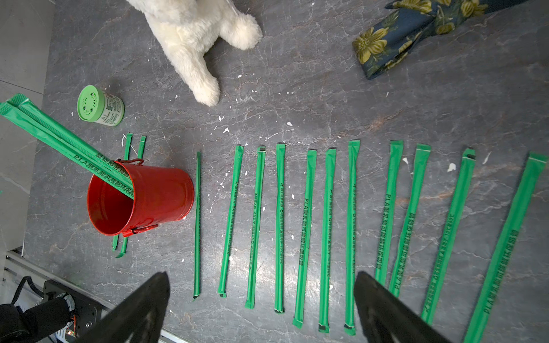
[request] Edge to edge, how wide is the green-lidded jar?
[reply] 5.8 centimeters
